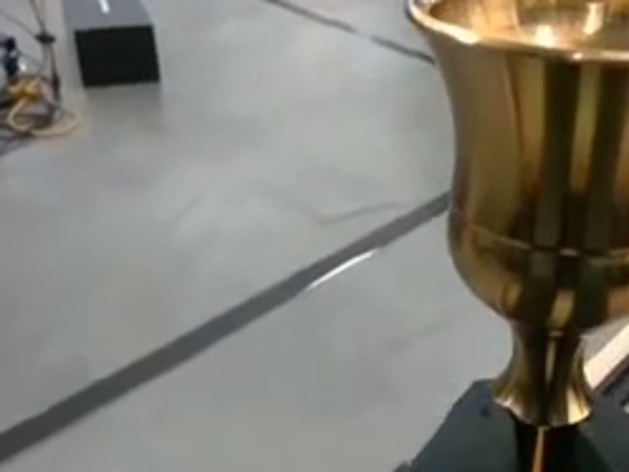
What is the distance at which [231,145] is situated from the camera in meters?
2.713

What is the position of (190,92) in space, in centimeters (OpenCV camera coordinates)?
(-42.1, -50.6, 304.4)

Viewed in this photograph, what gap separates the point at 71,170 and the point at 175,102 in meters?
0.542

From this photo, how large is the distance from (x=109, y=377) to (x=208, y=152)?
1.021 meters

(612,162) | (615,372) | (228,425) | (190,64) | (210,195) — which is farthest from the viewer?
(190,64)

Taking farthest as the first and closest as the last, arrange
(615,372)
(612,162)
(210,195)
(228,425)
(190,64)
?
(190,64)
(210,195)
(228,425)
(615,372)
(612,162)

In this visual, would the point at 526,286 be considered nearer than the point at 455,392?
Yes

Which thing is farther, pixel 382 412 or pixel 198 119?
pixel 198 119

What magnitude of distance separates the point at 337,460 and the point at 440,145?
1.416 metres

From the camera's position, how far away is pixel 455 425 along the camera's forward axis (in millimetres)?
89

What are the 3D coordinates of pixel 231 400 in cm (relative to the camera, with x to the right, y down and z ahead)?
(-16.6, 34.3, 174.2)

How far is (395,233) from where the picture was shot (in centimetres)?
228.1

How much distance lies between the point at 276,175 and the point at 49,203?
24.89 inches

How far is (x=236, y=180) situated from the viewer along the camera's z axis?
2.523 meters

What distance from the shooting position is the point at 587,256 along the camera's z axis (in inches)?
3.13

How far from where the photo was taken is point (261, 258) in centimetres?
217.6

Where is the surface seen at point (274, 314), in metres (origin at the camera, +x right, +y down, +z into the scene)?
(-0.088, 0.187, 1.979)

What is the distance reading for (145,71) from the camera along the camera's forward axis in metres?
3.097

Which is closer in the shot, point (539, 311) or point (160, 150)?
point (539, 311)

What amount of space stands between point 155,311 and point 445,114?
4.591ft

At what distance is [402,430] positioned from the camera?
165.3 centimetres

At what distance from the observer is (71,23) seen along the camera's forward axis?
3.010 metres

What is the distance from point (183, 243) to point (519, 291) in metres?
2.179
